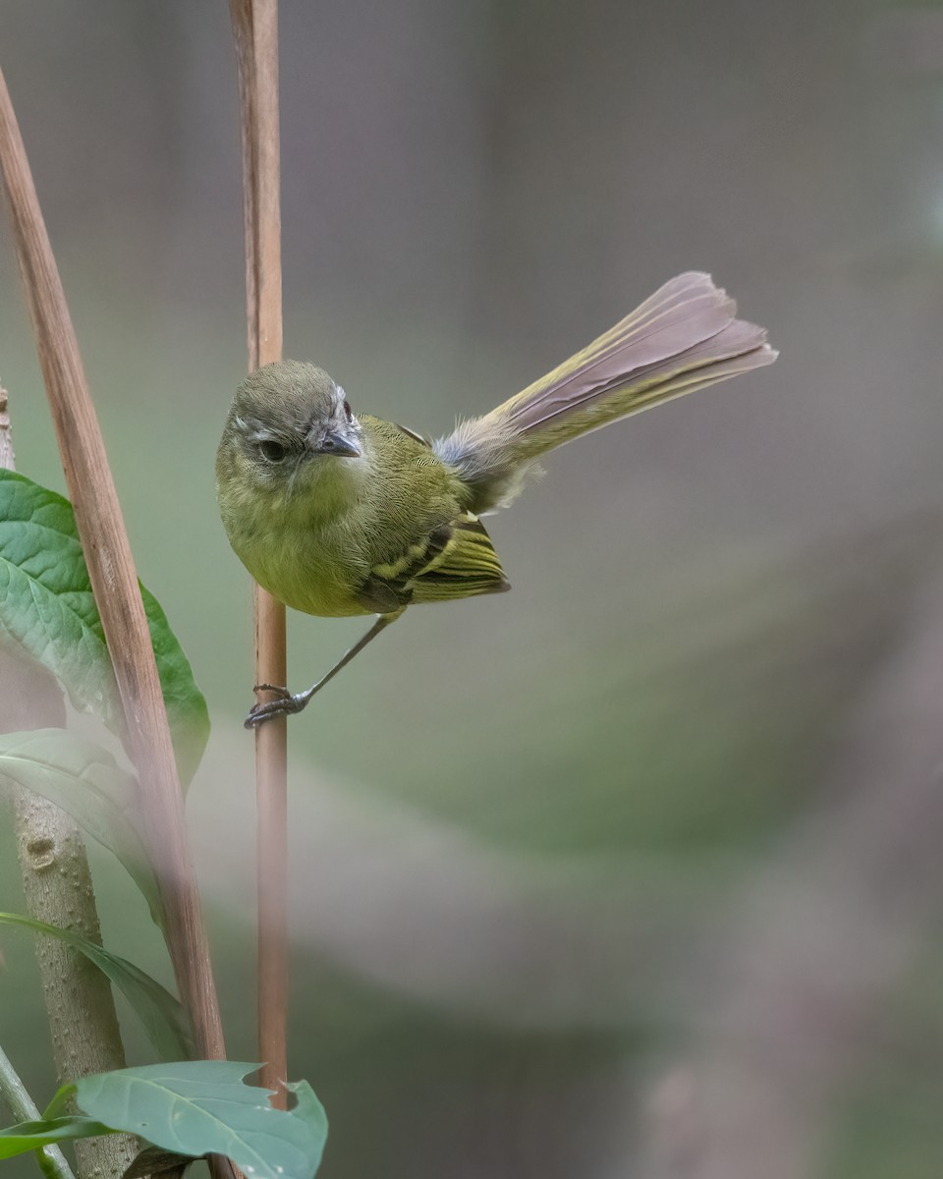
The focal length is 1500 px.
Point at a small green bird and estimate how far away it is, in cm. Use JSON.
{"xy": [432, 494], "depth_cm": 23.3}
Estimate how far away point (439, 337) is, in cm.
26.9
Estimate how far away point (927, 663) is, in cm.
24.0
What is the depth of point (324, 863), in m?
0.23
